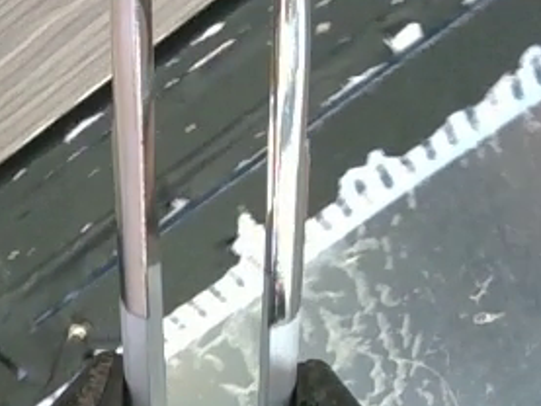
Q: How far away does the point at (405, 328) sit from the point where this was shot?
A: 44.1 cm
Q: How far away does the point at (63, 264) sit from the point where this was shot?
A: 33.1 cm
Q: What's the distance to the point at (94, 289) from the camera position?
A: 34.1 cm
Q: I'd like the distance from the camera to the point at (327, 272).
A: 38.9 cm
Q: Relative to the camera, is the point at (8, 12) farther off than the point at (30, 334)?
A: no
